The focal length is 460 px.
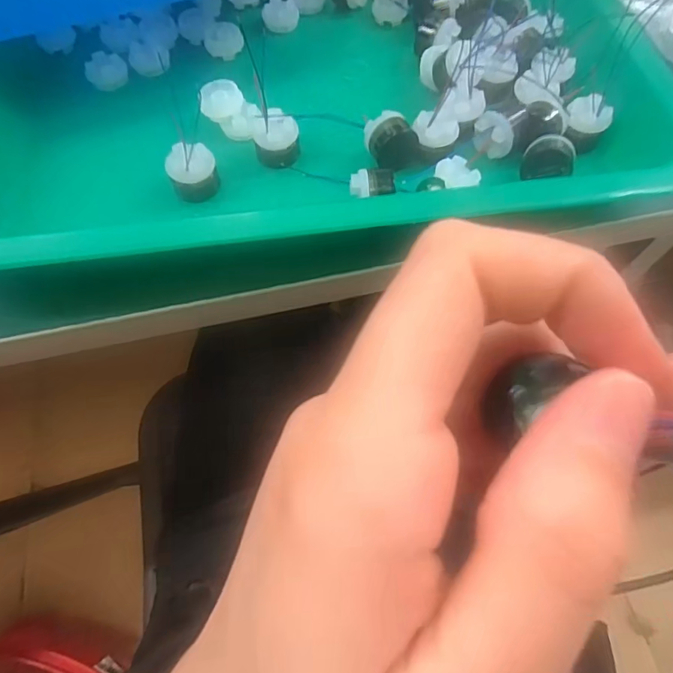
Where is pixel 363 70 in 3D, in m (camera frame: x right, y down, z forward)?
(0.015, -0.146, 0.253)

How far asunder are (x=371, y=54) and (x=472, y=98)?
0.242 ft

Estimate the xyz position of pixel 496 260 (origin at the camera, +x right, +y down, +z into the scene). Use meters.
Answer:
(0.024, -0.012, 0.070)

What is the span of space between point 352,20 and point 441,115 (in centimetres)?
11.3

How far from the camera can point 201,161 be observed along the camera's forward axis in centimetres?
20.4

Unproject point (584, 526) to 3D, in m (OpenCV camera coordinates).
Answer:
(0.033, 0.025, 0.061)

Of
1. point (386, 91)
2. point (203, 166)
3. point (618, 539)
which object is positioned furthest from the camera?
point (386, 91)

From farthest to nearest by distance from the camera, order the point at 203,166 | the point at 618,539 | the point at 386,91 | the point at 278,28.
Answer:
1. the point at 278,28
2. the point at 386,91
3. the point at 203,166
4. the point at 618,539

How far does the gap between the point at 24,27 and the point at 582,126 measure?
0.296 metres

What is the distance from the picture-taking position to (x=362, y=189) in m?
0.193

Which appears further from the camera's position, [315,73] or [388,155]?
[315,73]

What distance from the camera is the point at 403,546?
65 mm

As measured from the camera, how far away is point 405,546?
0.065 m

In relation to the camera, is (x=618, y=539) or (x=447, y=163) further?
(x=447, y=163)

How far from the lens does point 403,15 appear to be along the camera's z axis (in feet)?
0.890

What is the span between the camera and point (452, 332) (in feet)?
0.222

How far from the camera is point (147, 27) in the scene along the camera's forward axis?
25.9 cm

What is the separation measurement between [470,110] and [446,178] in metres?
0.043

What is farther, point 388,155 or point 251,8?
point 251,8

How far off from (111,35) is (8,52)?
0.053 metres

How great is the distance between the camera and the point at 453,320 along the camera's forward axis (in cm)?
6.7

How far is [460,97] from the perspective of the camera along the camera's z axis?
22.2 cm

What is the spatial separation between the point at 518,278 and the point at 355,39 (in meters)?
0.259
